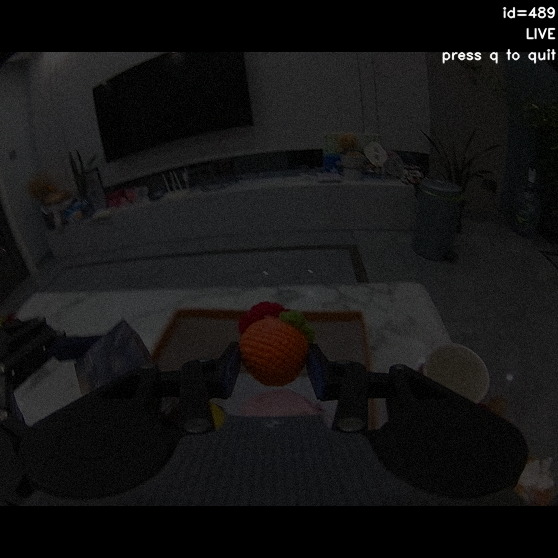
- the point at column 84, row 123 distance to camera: 1.38m.
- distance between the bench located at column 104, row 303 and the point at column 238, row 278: 0.78m.
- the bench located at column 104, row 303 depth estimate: 0.52m.
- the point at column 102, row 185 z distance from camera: 1.75m.
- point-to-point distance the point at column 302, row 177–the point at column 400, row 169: 0.64m.
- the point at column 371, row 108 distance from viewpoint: 1.28m.
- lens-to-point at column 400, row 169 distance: 1.41m.
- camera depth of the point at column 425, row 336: 0.35m.
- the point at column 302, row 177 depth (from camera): 1.56m.
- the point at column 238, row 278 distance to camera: 1.26m.
